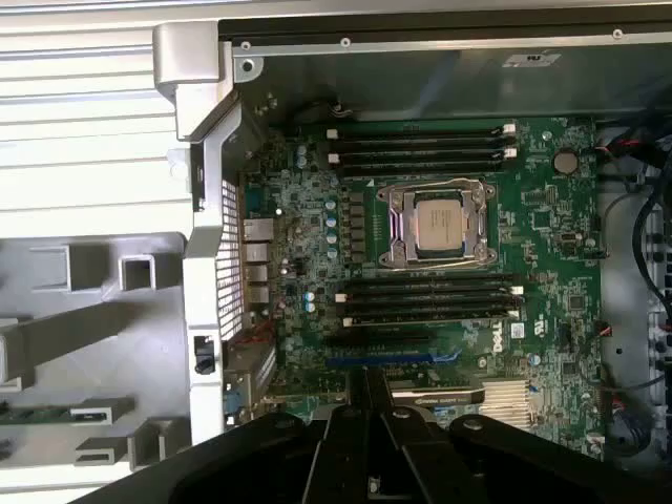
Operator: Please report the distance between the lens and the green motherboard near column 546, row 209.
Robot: around 354 millimeters
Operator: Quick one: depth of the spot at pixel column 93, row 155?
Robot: around 378 millimeters
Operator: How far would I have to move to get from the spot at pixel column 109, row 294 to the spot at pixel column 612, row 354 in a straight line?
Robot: around 451 millimeters
